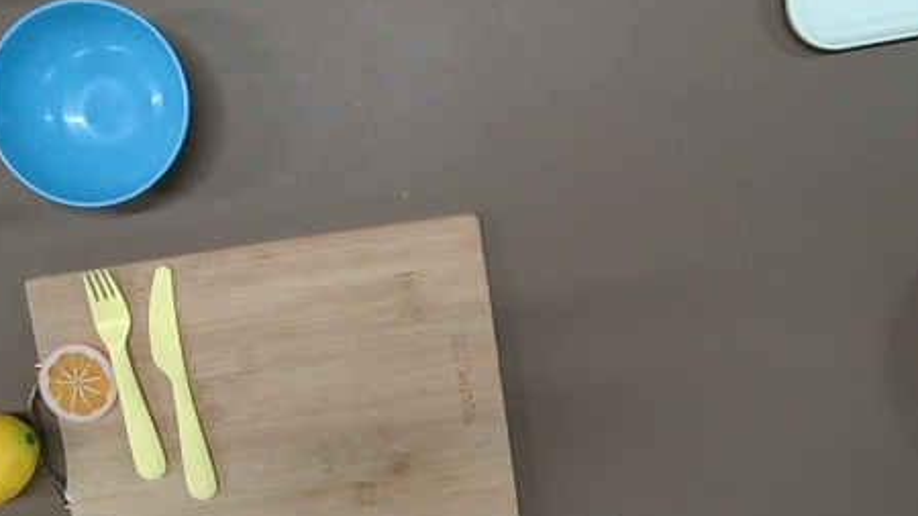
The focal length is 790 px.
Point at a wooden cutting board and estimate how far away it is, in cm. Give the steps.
Pixel: (341, 349)
Opposite edges: (65, 431), (499, 371)
Size in pixels = sqrt((499 - 65)**2 + (431 - 371)**2) = 438 px
Real size ~ 32.1 cm
Depth = focal length * real size / size in pixels = 790 * 32.1 / 438 = 57.9 cm
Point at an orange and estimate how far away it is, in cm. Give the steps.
Pixel: (78, 384)
Opposite edges: (39, 383), (115, 383)
Size in pixels = 115 - 39 = 76 px
Real size ~ 5.5 cm
Depth = focal length * real size / size in pixels = 790 * 5.5 / 76 = 57.2 cm
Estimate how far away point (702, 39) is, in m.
0.559
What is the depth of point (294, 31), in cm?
55.9
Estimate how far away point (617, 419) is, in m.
0.589
